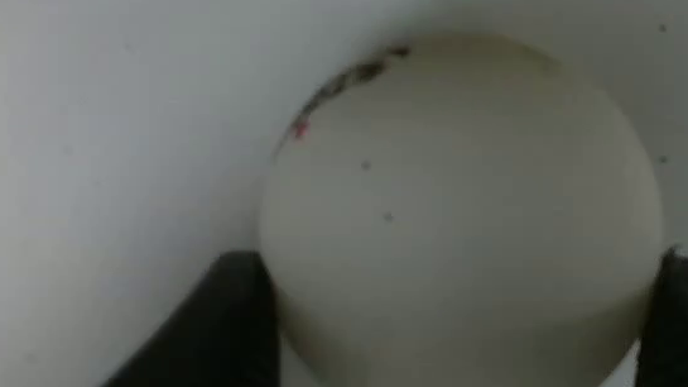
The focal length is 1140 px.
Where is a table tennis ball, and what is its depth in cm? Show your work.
Position in the image: (462, 225)
Endpoints: (276, 290), (657, 185)
Size in pixels = sqrt((657 - 276)^2 + (290 - 185)^2) = 395 px
Real size ≈ 3.9 cm
Distance from the camera = focal length * real size / size in pixels = 1140 * 3.9 / 395 = 11.3 cm
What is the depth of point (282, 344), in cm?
11.9
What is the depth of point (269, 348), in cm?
11.0
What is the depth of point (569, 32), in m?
0.140
